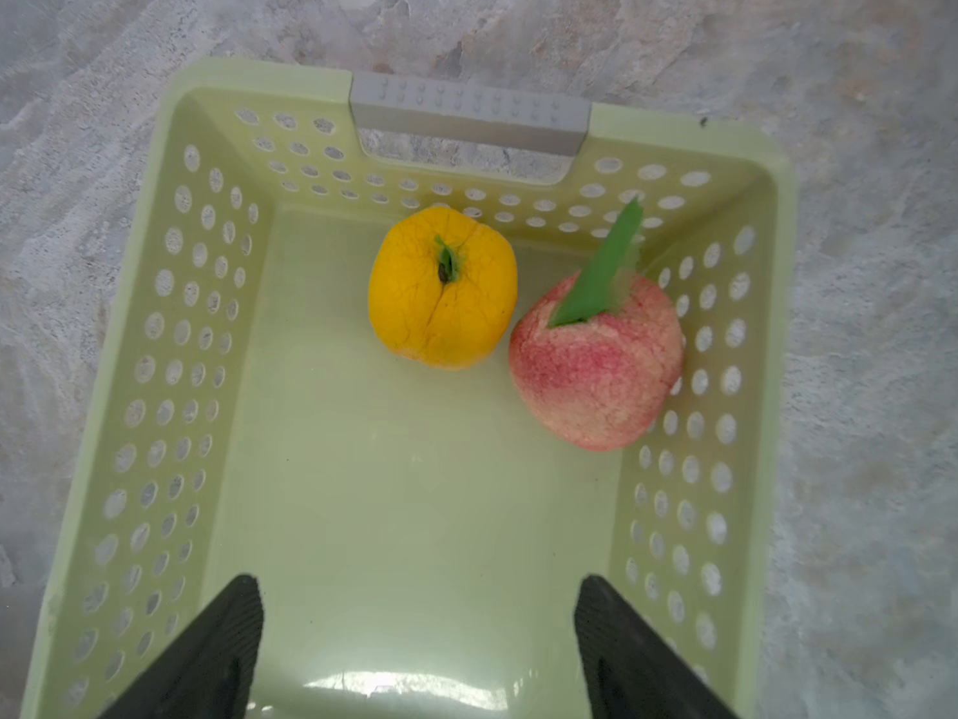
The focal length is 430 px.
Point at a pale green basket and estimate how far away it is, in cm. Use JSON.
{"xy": [145, 342], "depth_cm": 15.8}
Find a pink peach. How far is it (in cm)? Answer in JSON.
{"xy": [594, 368], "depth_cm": 16.0}
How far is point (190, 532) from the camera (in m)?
0.198
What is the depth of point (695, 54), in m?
0.232
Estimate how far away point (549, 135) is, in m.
0.147
